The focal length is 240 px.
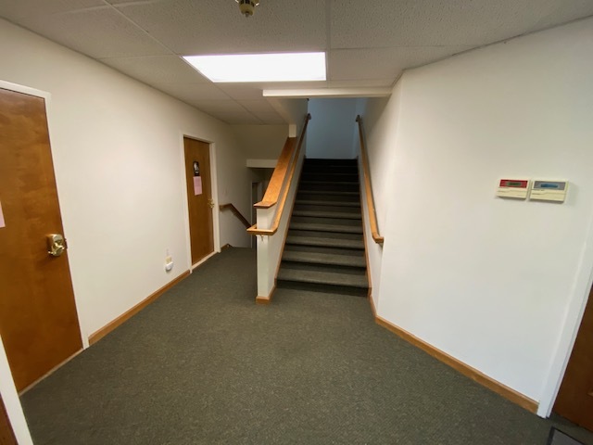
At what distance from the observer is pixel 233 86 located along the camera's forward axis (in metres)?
2.31

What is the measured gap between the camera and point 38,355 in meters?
1.58

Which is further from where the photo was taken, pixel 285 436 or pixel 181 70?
pixel 181 70

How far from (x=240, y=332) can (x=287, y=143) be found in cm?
265

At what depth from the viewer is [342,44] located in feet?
4.90

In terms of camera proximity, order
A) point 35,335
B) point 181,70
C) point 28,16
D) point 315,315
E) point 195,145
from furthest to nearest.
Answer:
point 195,145
point 315,315
point 181,70
point 35,335
point 28,16

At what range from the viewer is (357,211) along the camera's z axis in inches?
149

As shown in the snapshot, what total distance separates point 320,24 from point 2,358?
75.6 inches

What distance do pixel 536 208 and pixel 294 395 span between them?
6.02 ft

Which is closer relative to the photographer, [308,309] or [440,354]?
[440,354]

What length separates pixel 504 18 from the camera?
1.19m

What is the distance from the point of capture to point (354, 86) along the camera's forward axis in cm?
224

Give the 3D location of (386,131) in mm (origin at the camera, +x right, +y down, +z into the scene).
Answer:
(915, -924, 2426)

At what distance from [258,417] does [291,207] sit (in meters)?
2.77

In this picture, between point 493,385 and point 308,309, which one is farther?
point 308,309

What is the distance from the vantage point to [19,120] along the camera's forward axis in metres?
1.41

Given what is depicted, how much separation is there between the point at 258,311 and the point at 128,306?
1224mm

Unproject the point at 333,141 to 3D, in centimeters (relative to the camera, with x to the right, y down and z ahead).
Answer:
(88, -194, 574)

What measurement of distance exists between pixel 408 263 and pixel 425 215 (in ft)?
1.41

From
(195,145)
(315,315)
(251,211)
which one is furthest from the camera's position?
(251,211)

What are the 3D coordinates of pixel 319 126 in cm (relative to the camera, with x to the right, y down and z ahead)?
(55, -230, 575)

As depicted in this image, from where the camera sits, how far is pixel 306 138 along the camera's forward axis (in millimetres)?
5652

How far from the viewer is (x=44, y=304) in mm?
1594
